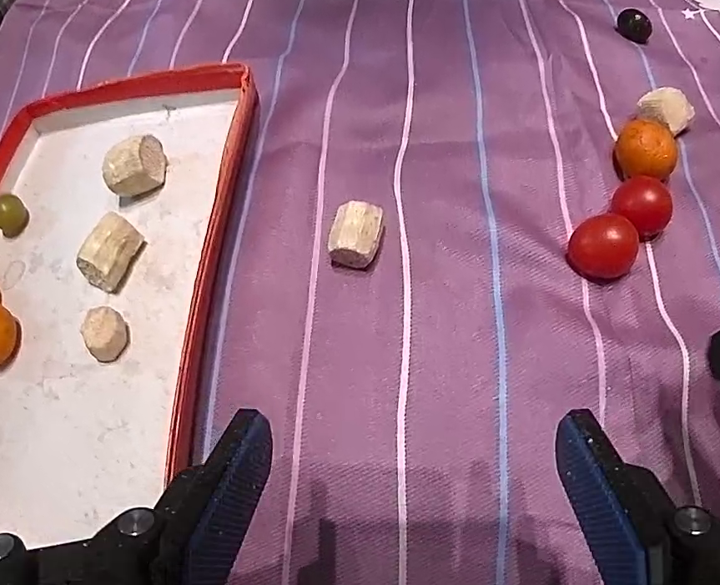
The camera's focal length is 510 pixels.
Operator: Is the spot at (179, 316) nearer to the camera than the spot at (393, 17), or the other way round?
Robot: the spot at (179, 316)
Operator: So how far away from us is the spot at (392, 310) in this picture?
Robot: 23.5 centimeters, roughly.
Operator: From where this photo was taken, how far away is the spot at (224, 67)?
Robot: 29.2 centimeters from the camera.
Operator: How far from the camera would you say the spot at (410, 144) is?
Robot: About 27.6 centimeters.
